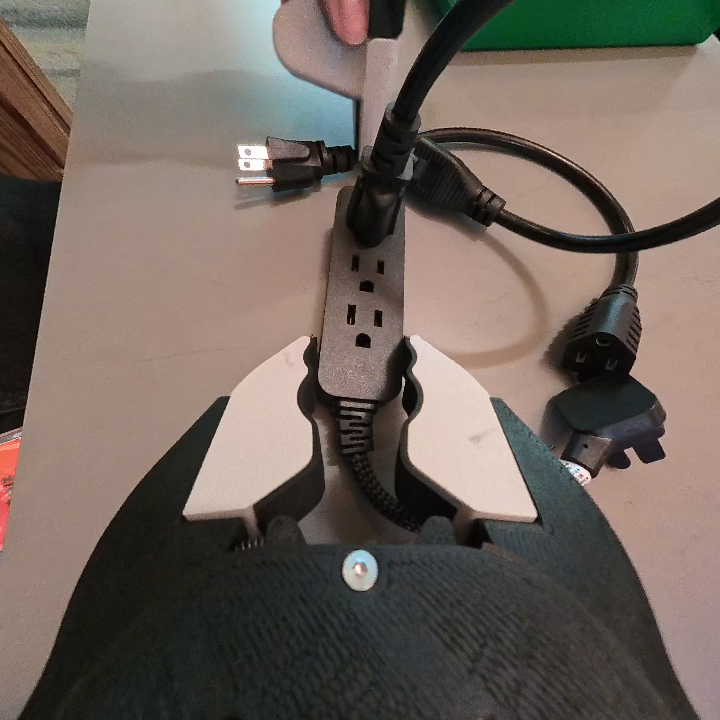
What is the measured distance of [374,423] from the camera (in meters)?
0.151

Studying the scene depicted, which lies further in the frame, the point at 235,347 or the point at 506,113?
the point at 506,113

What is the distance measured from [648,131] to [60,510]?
1.507 ft

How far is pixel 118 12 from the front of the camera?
0.233 meters

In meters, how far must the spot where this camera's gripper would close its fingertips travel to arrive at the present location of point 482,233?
0.122

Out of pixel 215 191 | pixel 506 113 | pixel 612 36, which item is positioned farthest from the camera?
pixel 612 36

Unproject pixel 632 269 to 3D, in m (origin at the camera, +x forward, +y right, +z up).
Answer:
(0.192, 0.174, 0.058)

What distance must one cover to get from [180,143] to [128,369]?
0.154 meters

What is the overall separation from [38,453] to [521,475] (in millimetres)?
189

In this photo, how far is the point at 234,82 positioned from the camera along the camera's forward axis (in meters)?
0.221

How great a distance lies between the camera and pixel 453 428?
8.3 cm

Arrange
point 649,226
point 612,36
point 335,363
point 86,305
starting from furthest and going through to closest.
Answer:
point 612,36, point 649,226, point 86,305, point 335,363

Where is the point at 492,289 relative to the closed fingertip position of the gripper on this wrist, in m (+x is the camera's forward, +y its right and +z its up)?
(0.040, 0.080, 0.035)

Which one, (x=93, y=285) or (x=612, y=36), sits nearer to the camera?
(x=93, y=285)

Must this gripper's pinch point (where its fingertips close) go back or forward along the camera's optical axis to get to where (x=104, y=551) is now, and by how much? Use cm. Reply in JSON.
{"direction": "back", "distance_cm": 8.9}

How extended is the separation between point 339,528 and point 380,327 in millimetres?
93

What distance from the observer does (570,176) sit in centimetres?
22.0

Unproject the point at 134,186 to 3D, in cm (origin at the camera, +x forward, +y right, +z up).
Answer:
(18.3, -13.6, 10.5)

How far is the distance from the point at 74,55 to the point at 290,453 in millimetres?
2031

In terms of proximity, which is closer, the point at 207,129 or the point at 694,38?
the point at 207,129

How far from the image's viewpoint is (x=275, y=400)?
9.1cm

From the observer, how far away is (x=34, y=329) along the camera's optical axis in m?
0.184

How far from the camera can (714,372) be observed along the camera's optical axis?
0.180 m

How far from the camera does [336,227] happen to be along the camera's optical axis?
0.158 m

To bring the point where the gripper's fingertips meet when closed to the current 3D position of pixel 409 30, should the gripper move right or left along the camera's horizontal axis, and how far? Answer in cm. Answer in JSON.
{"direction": "right", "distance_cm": 4.3}

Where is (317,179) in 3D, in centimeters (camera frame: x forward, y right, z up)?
(18.9, -2.7, 11.3)

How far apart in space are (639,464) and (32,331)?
0.353 metres
